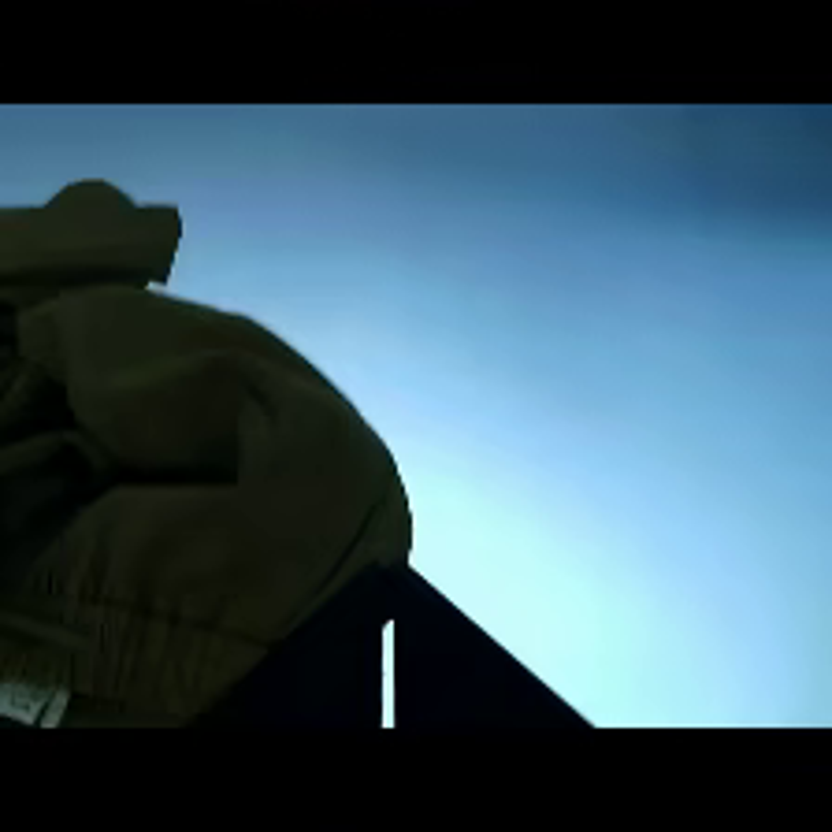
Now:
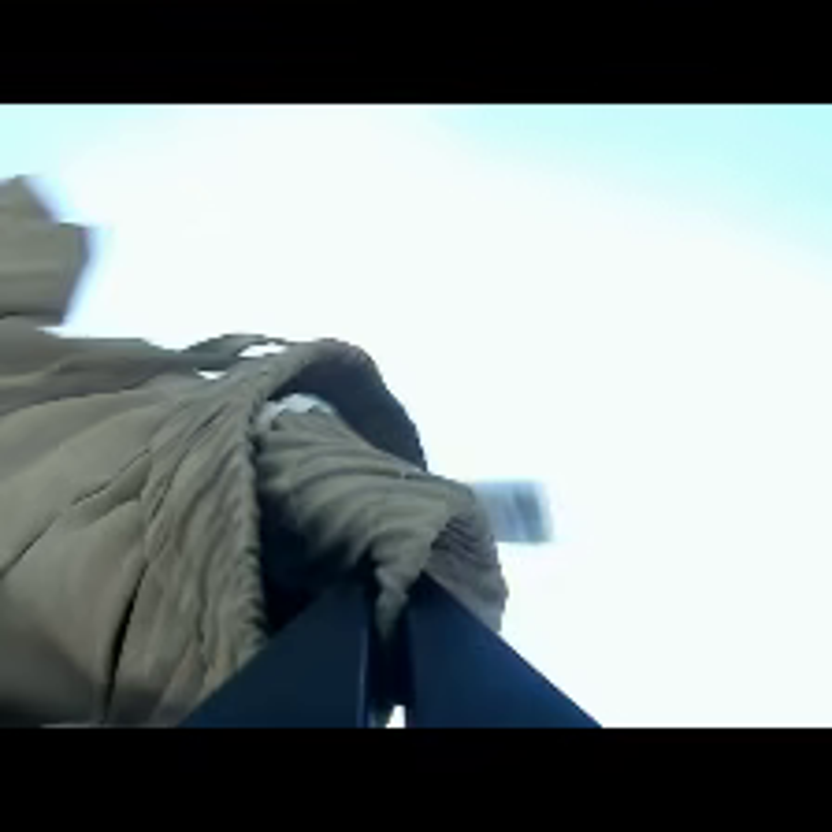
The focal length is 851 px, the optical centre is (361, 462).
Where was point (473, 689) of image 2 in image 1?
on the gripper
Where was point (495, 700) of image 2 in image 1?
on the gripper
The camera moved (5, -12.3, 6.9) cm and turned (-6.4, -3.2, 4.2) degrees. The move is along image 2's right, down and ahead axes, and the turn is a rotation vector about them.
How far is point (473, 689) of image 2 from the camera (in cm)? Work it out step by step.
In image 1: it moves with the camera, so can't triangulate
Depth: about 13.2 cm
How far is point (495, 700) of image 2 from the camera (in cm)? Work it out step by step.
In image 1: it moves with the camera, so can't triangulate
Depth: about 12.9 cm
